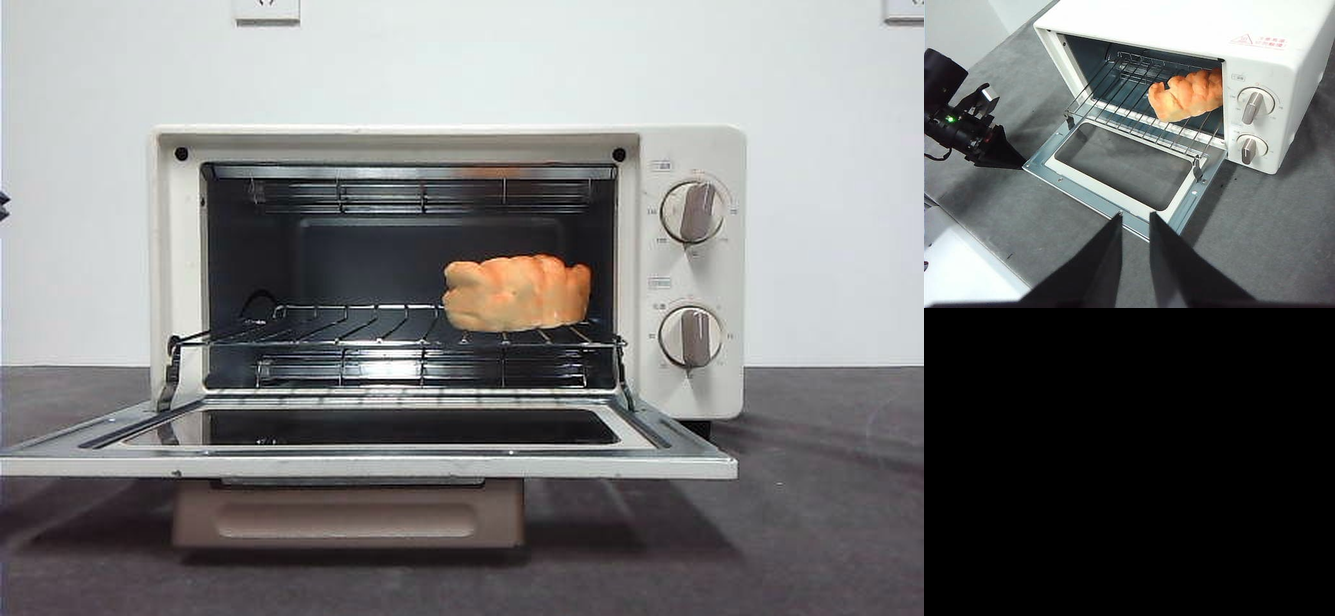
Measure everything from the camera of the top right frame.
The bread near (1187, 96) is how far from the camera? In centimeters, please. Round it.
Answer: 38 centimeters
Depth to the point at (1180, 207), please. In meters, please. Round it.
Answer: 0.39 meters
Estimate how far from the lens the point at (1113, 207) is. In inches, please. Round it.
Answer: 16 inches
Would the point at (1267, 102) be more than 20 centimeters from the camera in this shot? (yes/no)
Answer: yes
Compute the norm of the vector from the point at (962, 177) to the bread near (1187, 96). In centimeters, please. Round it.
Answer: 46 centimeters
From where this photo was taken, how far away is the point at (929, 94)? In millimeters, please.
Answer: 399 millimeters
